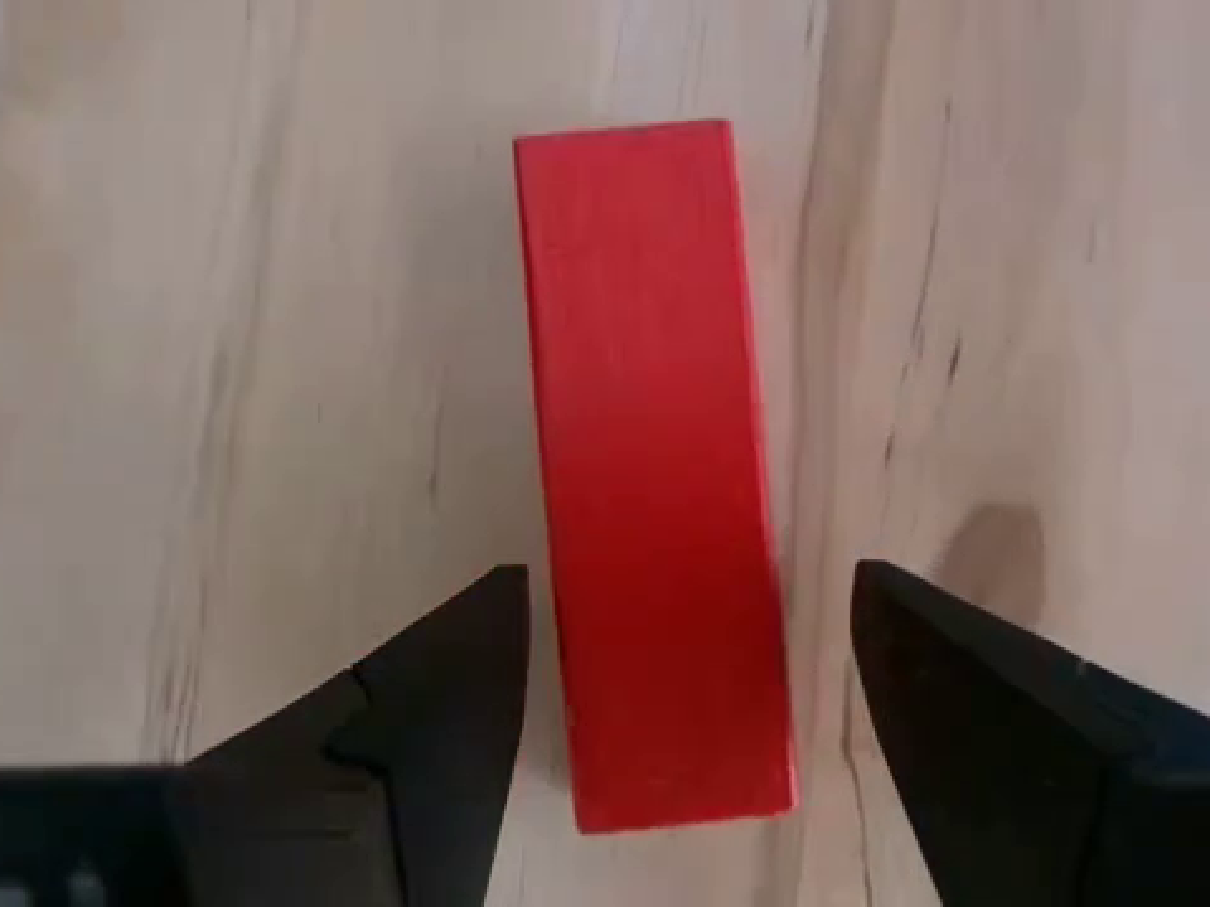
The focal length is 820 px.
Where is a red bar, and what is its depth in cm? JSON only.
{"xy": [666, 590], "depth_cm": 9.9}
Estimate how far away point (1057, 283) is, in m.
0.119
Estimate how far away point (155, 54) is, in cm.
11.7
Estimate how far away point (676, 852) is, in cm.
11.3
